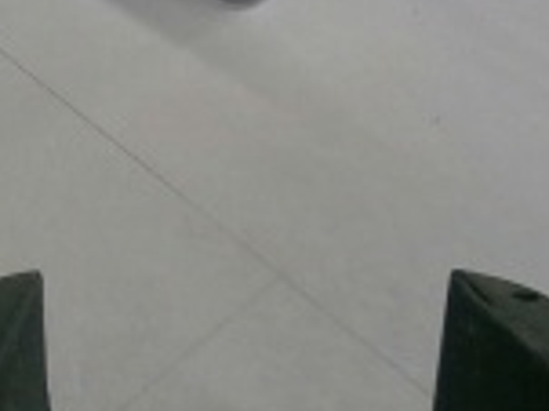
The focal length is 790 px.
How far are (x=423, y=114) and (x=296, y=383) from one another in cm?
8.2

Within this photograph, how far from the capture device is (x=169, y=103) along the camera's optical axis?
0.663 feet

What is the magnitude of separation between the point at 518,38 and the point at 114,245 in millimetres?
123

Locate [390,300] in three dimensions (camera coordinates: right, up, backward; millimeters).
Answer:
(24, -20, -168)

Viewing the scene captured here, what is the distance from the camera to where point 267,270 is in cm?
17.1

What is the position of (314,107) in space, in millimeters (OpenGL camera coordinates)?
(9, 24, -204)

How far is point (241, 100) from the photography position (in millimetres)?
204

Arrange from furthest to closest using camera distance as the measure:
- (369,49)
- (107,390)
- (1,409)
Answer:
(369,49), (107,390), (1,409)

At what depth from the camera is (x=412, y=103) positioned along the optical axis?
20.6cm

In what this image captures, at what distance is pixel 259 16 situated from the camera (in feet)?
0.740

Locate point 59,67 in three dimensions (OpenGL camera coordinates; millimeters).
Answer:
(-57, 37, -210)

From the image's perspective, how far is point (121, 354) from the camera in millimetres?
156

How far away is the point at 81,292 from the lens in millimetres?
165

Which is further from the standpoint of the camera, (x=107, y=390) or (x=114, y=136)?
(x=114, y=136)

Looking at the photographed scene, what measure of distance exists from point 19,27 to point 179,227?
85 mm

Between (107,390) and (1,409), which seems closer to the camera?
(1,409)

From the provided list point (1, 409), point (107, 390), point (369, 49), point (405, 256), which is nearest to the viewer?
point (1, 409)

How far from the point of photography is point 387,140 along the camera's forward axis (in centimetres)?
19.7

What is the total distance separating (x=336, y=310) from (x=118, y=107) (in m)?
0.078

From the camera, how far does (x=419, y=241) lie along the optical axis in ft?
0.586

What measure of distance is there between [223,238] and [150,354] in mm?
33

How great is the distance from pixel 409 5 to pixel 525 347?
0.536 ft

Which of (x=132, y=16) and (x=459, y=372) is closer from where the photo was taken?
(x=459, y=372)
